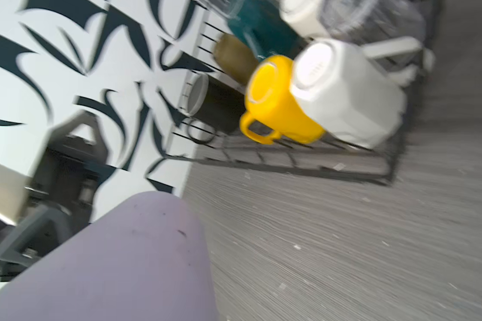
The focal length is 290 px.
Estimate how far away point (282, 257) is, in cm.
42.4
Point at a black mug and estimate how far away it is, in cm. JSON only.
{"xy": [212, 103], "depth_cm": 48.7}
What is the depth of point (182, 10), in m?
0.719
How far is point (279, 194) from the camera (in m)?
0.463
